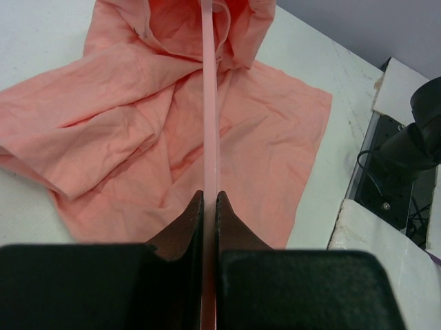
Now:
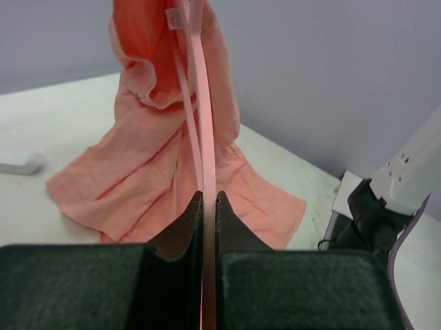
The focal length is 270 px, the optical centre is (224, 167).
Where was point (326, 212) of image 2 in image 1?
[366, 112]
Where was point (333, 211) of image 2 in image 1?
[373, 111]
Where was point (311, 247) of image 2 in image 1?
[346, 160]
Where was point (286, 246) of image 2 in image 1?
[316, 157]
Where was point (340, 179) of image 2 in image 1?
[383, 70]
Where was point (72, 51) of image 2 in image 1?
out of view
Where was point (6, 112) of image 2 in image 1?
out of view
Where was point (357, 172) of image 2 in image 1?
[406, 61]
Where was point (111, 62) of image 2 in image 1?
out of view
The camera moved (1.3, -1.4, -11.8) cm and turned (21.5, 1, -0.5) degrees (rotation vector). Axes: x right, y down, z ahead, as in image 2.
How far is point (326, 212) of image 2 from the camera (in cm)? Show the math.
In image 1: (366, 112)
Lens distortion: small
Corrected for the turn = (366, 112) rotated by (-21.5, -1, 0.5) degrees = (359, 216)
Shift in x = 359 − 326 = 33 px
Pixels from centre = 359 − 224 = 135 px
Depth = (focal length × move right − pixels from centre × move ahead) ÷ shift = (270 × 1.3 − 135 × (-11.8)) ÷ 33 = (351 − (-1593)) ÷ 33 = 1944 ÷ 33 = 58.9 cm
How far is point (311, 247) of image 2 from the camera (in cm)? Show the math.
In image 1: (346, 160)
Lens distortion: small
Corrected for the turn = (346, 160) rotated by (-21.5, -1, 0.5) degrees = (348, 266)
Shift in x = 348 − 311 = 37 px
Pixels from centre = 348 − 224 = 124 px
Depth = (focal length × move right − pixels from centre × move ahead) ÷ shift = (270 × 1.3 − 124 × (-11.8)) ÷ 37 = (351 − (-1463.2)) ÷ 37 = 1814.2 ÷ 37 = 49.0 cm
